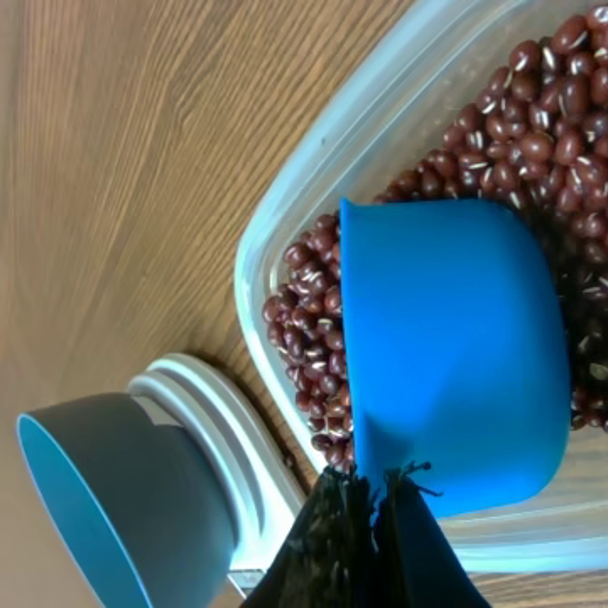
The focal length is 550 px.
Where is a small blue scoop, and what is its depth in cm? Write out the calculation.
Pixel: (456, 338)
Edges: (348, 362), (564, 344)
Span in the image = sqrt((564 - 348)^2 + (362 - 344)^2) = 217 px
Real span ≈ 4.5 cm
Distance from the camera = focal length * real span / span in the image = 550 * 4.5 / 217 = 11.4 cm
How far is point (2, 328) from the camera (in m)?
0.73
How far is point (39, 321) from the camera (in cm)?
59.7
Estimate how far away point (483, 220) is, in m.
0.12
